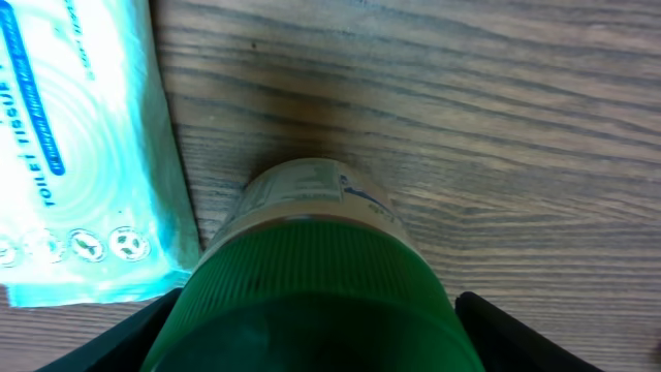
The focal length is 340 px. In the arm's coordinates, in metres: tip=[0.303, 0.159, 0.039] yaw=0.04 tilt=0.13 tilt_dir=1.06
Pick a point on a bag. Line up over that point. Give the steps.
Bag: pixel (99, 246)
Where the gripper would land: (320, 233)
Gap right in the image ≈ -0.078 m
Gap up in the image ≈ 0.006 m (measured in the arm's xy plane; from this camera angle, the point appears below the landing spot)
Image right, in the arm's axes = (cos(yaw), sin(yaw)) = (cos(0.04), sin(0.04)) = (0.999, 0.040)
Image up, in the arm's axes = (-sin(yaw), cos(yaw)) = (-0.040, 0.999)
Move = gap right × image right + gap up × image up = -0.078 × (0.999, 0.040) + 0.006 × (-0.040, 0.999) = (-0.078, 0.003) m
Target = tip + move = (0.303, 0.159) + (-0.078, 0.003) = (0.225, 0.162) m
Distance to move = √((-0.078)² + 0.003²) = 0.078 m
Already lined up (within 0.02 m)? 0.078 ≥ 0.02, so no
